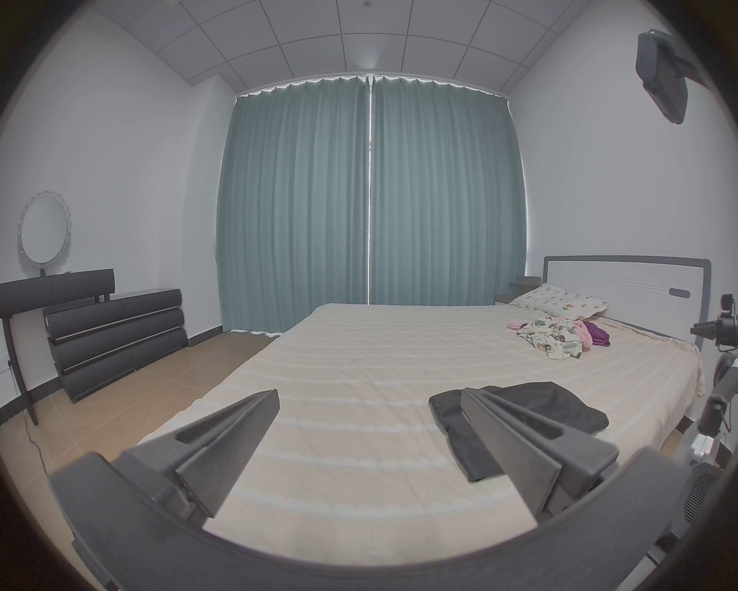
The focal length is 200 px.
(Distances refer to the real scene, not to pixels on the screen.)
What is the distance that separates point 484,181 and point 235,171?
104.18 inches

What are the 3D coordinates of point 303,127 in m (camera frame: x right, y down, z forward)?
(-0.664, -1.743, 1.635)

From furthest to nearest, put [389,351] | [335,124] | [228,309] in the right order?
[228,309] > [335,124] > [389,351]

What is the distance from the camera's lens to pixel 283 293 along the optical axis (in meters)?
1.91

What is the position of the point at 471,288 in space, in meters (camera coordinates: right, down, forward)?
(1.039, -0.069, 1.868)

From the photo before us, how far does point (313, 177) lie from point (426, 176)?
1.09m

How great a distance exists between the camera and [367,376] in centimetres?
49.6

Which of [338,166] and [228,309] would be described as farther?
[228,309]

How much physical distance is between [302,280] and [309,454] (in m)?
1.77

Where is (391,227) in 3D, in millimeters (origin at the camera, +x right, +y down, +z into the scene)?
(216, -632, 1796)

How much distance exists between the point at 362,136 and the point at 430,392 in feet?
7.13

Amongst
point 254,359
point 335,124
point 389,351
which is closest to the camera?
point 254,359

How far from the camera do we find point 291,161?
1.70 metres

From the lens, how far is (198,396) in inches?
32.29

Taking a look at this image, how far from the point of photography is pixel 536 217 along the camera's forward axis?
156.8 cm

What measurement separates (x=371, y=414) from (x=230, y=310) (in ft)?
7.28

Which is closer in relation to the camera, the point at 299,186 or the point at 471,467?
the point at 471,467

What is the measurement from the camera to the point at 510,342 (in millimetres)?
705

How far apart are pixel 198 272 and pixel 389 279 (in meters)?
1.88

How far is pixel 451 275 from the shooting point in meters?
1.85

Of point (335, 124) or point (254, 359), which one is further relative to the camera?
point (335, 124)

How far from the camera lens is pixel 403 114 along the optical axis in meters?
1.60

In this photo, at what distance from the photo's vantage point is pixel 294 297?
1.92 meters
